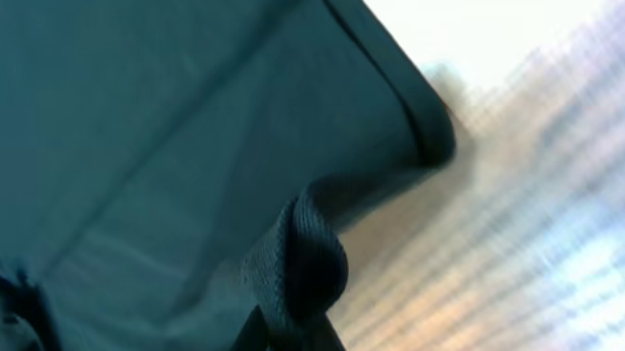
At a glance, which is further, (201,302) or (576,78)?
(201,302)

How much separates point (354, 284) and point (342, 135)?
0.071 meters

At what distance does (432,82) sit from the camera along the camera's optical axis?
0.141 metres

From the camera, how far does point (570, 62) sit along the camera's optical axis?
12.2cm

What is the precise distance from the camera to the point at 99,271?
301 millimetres

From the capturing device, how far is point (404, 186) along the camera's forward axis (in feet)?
0.525

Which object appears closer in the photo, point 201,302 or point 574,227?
point 574,227

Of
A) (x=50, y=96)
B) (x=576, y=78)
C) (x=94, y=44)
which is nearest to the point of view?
(x=576, y=78)

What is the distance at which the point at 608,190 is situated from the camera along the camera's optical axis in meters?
0.132

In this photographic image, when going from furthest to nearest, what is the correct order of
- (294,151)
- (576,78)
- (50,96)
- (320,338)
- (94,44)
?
(50,96) > (94,44) > (294,151) > (576,78) > (320,338)

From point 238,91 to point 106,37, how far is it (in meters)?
0.078

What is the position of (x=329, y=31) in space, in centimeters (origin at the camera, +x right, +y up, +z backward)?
(0.6, 5.0, -14.8)

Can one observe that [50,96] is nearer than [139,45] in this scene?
No

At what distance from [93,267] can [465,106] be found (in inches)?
11.04

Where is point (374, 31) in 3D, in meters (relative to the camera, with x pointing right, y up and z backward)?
(0.020, 0.047, -0.141)

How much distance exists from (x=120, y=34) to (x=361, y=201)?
0.439 ft

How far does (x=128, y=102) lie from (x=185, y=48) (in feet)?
0.174

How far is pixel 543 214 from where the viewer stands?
0.143 metres

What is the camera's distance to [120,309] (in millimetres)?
310

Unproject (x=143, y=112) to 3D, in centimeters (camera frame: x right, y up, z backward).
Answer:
(-8.4, 3.1, -20.8)

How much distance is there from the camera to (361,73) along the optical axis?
0.149 meters

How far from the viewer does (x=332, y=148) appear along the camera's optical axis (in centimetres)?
16.7
